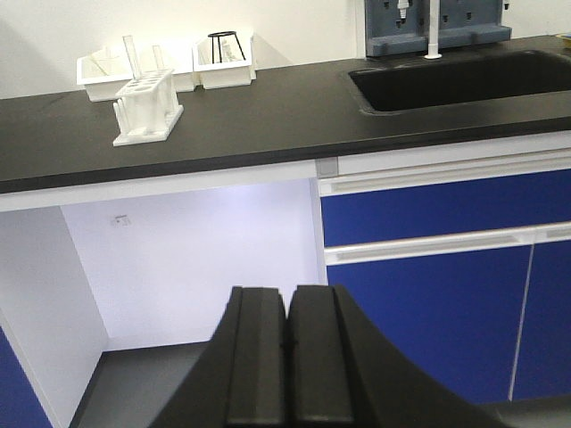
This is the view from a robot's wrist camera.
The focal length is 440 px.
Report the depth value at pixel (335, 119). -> 83.0 centimeters, roughly.
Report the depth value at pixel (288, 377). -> 8.3 centimeters, roughly.
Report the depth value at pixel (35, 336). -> 102.0 centimeters, roughly.
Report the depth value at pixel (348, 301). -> 10.6 centimeters, roughly.
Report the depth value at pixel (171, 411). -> 7.0 centimeters, roughly.
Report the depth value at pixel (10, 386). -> 98.8 centimeters, roughly.
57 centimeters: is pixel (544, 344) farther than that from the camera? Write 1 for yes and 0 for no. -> 1
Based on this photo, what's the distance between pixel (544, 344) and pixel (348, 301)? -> It comes to 102.0 centimeters.
